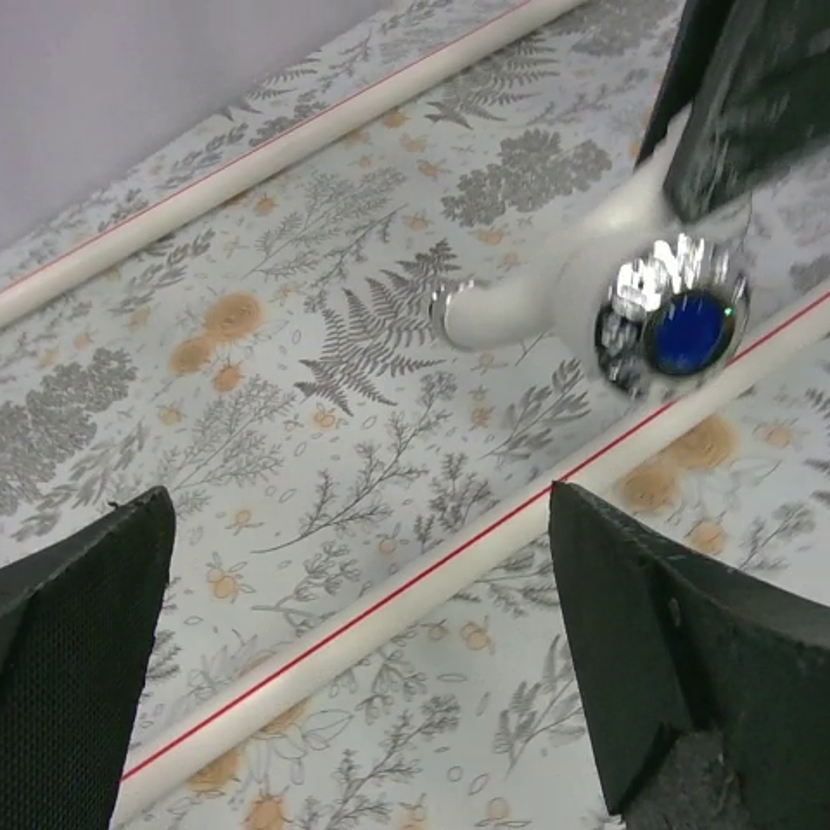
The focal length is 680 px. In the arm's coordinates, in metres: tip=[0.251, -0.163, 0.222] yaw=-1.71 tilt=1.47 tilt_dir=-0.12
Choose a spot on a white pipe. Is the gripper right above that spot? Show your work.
White pipe: pixel (331, 649)
Going straight down, the gripper lands at: (458, 704)
Error right in the image ≈ -0.057 m
Error up in the image ≈ 0.022 m
Image right, in the arm's axes = (cos(yaw), sin(yaw)) = (cos(-1.71), sin(-1.71)) = (-0.139, -0.990)
Image up, in the arm's axes = (-sin(yaw), cos(yaw)) = (0.990, -0.139)
Move = error right × image right + error up × image up = -0.057 × (-0.139, -0.990) + 0.022 × (0.990, -0.139) = (0.030, 0.053) m
Target = tip + move = (0.251, -0.163) + (0.030, 0.053) = (0.281, -0.110) m
Distance to move = √(0.030² + 0.053²) = 0.061 m
Lined up (within 0.02 m)? 0.061 ≥ 0.02, so no
